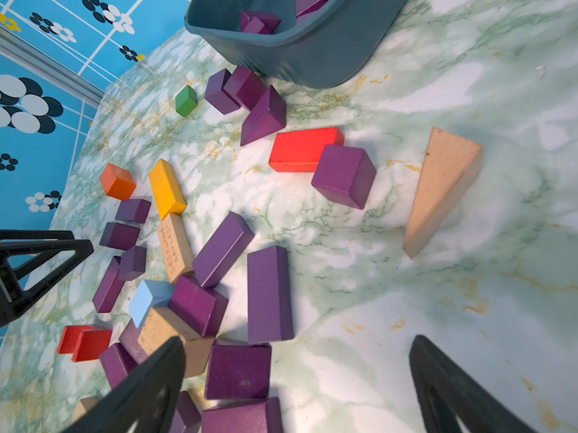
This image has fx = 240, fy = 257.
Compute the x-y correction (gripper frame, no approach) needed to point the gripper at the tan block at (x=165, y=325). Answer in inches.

In the gripper frame, pointing the fingers straight at the tan block at (x=165, y=325) calls for a shift of 4.0 in left and 2.9 in down.

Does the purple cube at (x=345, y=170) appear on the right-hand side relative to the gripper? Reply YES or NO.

YES

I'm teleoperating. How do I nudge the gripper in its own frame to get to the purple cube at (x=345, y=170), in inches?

It's 1.3 in right, 1.7 in up and 3.3 in forward.

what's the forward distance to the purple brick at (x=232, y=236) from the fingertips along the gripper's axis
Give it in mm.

I'd say 111 mm.

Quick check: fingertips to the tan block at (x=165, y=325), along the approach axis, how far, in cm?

7.1 cm ahead.

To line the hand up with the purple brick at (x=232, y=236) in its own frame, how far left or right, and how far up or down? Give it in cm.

Move 5.0 cm left and 2.1 cm down.

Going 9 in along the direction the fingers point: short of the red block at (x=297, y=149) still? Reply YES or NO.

NO

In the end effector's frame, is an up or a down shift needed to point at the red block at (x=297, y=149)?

In gripper coordinates, pointing straight at the red block at (x=297, y=149) requires the gripper to move up.

